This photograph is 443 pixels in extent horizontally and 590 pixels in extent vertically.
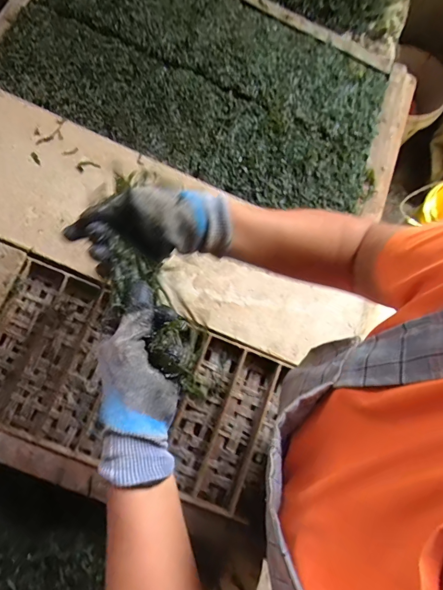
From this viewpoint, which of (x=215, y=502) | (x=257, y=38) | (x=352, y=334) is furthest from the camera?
(x=257, y=38)

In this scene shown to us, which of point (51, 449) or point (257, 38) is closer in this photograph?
point (51, 449)

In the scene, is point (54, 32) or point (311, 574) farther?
point (54, 32)

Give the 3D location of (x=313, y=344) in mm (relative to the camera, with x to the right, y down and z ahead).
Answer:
(146, 78, 624)

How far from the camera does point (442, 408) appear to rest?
0.710ft

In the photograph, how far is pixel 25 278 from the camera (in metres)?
0.534

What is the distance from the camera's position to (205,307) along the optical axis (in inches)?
22.95

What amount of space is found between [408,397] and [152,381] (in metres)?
0.195

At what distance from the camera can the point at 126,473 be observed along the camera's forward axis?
30.3 cm

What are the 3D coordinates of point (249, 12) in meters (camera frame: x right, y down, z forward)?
(0.056, -0.576, 0.721)

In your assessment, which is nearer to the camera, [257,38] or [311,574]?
[311,574]

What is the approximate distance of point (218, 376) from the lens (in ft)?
1.945

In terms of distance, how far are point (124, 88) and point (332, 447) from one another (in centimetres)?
64.5

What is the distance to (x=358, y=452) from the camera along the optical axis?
0.256 m

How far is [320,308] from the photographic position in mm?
636

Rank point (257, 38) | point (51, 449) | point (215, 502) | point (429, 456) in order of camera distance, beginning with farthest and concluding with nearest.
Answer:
point (257, 38), point (215, 502), point (51, 449), point (429, 456)

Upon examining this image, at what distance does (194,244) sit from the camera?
0.389 metres

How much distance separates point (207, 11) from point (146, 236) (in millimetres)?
576

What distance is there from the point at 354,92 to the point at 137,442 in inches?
30.90

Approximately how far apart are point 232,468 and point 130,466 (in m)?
0.311

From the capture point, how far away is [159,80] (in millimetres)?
641

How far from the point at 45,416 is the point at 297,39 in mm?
831

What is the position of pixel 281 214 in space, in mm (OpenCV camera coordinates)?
(64, -89, 406)
